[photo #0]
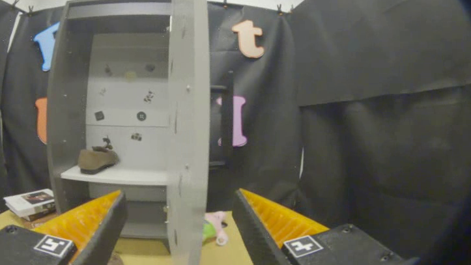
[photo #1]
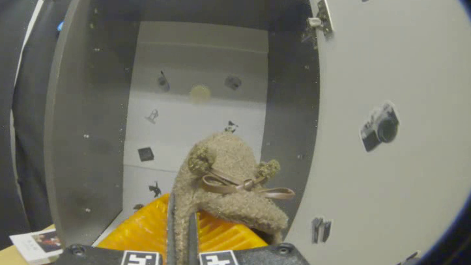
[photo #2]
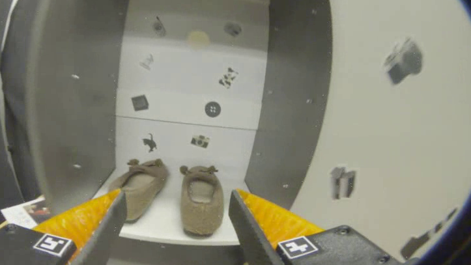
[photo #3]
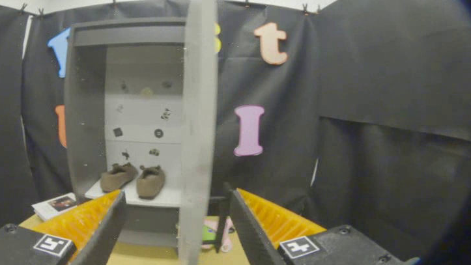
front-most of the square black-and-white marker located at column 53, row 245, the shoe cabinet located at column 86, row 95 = The square black-and-white marker
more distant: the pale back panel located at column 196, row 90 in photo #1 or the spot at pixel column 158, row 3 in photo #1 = The pale back panel located at column 196, row 90 in photo #1
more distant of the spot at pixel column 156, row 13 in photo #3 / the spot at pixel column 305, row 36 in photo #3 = The spot at pixel column 305, row 36 in photo #3
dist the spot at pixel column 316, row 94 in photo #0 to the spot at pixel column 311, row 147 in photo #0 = 334 mm
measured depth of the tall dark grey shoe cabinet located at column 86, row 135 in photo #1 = 287 mm
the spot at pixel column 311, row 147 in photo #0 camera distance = 1178 mm
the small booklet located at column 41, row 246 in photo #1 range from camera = 373 mm
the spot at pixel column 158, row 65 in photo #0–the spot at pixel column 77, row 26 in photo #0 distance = 383 mm
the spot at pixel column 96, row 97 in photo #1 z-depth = 312 mm
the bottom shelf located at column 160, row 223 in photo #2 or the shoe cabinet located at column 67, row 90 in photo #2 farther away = The bottom shelf
